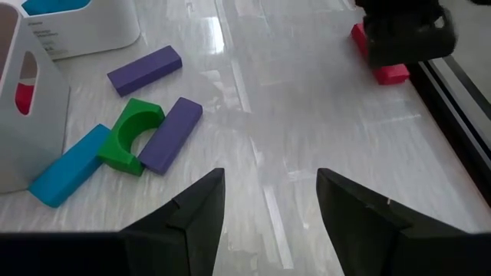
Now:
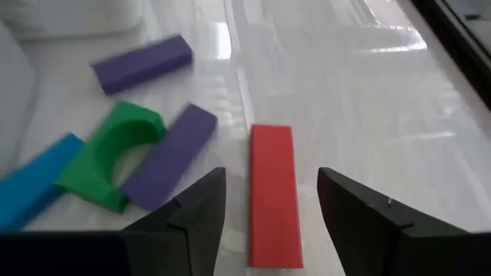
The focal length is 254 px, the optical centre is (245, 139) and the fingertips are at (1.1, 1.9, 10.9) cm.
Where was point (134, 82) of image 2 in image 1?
[140, 84]
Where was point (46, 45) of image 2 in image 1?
[71, 61]
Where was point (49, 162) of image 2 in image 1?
[88, 144]
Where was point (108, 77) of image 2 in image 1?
[119, 82]
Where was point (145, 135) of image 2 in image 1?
[152, 121]
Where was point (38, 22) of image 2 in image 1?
[64, 46]
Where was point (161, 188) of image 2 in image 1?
[166, 157]
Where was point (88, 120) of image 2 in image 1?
[110, 114]
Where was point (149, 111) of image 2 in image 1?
[153, 104]
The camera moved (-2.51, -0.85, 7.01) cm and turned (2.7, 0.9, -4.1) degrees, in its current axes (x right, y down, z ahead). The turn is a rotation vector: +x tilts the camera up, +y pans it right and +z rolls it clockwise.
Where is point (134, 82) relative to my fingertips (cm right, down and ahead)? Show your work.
In image 1: (140, 84)
Lens distortion: small
Corrected for the turn = (140, 84) rotated by (-2.7, -0.9, 4.1) degrees = (140, 89)
Parallax in y = 89 - 82 = 7 px, too small to triangulate
Estimated depth ≈ 20.0 cm
Right of the camera = (x - centre x) · depth / focal length = (134 - 245) · 20.0 / 254 = -8.7 cm
Down from the camera = (y - centre y) · depth / focal length = (82 - 139) · 20.0 / 254 = -4.5 cm
Offset = (right, down, depth) - fingertips = (-8.7, -4.5, 20.0) - (1.1, 1.9, 10.9) = (-9.8, -6.4, 9.1) cm
Would closing now pinch that exact spot? no
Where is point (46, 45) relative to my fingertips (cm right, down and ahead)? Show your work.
In image 1: (71, 61)
Lens distortion: small
Corrected for the turn = (71, 61) rotated by (-2.7, -0.9, 4.1) degrees = (73, 61)
Parallax in x = 73 - 46 = 27 px
Pixels from centre = 73 - 245 = -172 px
Depth = (focal length · move right - pixels from centre · move ahead) / parallax = (254 · (-2.51) - (-172) · 7.01) / 27 = (-637.54 - (-1205.72)) / 27 = 568.18 / 27 = 21.0 cm
Right of the camera ≈ -16.7 cm
Down from the camera ≈ -7.8 cm
Offset = (right, down, depth) - fingertips = (-16.7, -7.8, 21.0) - (1.1, 1.9, 10.9) = (-17.8, -9.7, 10.1) cm
Would closing now pinch that exact spot? no
